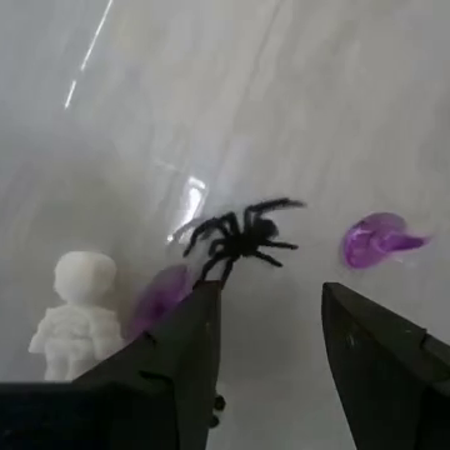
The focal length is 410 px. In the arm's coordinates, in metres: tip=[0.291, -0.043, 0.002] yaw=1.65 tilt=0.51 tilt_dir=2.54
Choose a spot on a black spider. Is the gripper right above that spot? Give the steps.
Black spider: pixel (239, 238)
Spot straight below the gripper: (262, 296)
Gap right in the picture ~ -0.007 m
Gap up in the picture ~ 0.017 m
Picture right, in the arm's axes = (cos(yaw), sin(yaw)) = (cos(1.65), sin(1.65)) = (-0.079, 0.997)
Picture up, in the arm's axes = (-sin(yaw), cos(yaw)) = (-0.997, -0.079)
Move = gap right * picture right + gap up * picture up = -0.007 * (-0.079, 0.997) + 0.017 * (-0.997, -0.079) = (-0.016, -0.008) m
Target = tip + move = (0.291, -0.043) + (-0.016, -0.008) = (0.275, -0.051) m
Length of the move = sqrt((-0.016)**2 + (-0.008)**2) = 0.018 m
Lined up (within 0.02 m)? 0.018 < 0.02, so yes
